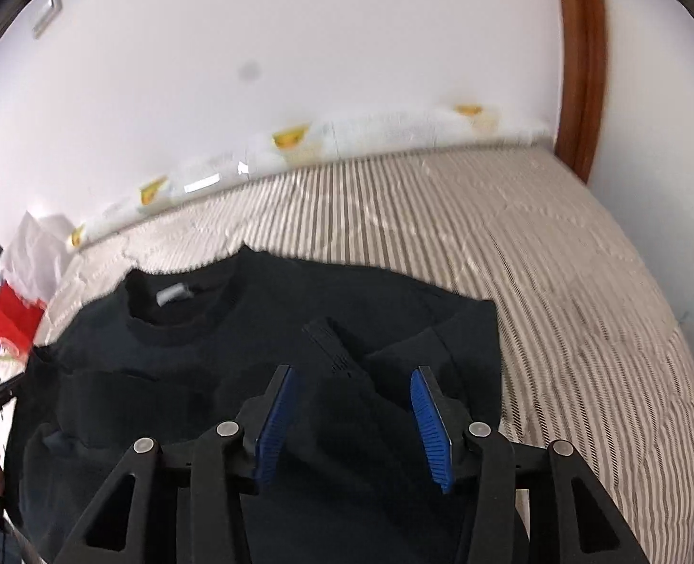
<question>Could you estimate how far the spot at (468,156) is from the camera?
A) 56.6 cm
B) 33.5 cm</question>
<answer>B</answer>
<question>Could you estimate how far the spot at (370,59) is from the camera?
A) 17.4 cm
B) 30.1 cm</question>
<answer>B</answer>
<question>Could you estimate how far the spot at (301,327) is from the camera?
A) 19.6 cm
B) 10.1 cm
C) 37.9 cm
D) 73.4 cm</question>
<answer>A</answer>
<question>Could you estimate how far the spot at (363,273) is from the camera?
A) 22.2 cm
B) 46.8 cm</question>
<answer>A</answer>
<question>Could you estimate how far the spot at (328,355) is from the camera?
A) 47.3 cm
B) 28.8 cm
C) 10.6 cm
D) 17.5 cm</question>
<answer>D</answer>
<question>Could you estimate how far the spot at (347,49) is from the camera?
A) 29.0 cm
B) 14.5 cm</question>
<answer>A</answer>
